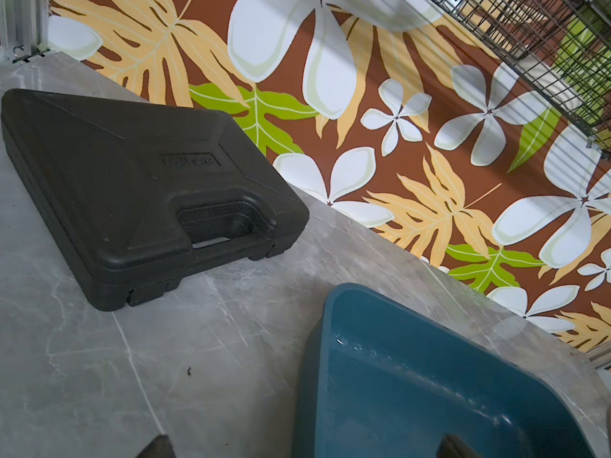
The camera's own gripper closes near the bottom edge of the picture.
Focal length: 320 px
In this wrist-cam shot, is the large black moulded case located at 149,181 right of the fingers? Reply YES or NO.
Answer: NO
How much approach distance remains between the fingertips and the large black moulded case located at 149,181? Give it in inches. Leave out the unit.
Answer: 8.4
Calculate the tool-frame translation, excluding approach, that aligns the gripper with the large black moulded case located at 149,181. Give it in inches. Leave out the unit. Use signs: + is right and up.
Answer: [-5.2, 1.1]
